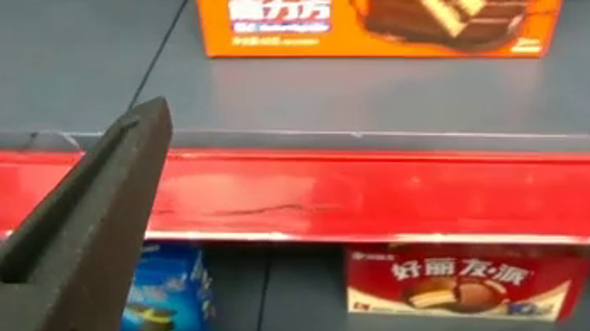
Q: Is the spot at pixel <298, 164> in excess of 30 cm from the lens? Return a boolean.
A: False
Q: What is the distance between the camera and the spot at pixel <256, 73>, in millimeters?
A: 284 mm
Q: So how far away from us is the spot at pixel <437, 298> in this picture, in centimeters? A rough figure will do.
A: 61 cm
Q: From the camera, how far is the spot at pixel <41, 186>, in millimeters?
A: 255 mm
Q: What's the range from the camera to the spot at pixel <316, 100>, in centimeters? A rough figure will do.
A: 26 cm
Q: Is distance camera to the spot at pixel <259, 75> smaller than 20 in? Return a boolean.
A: True
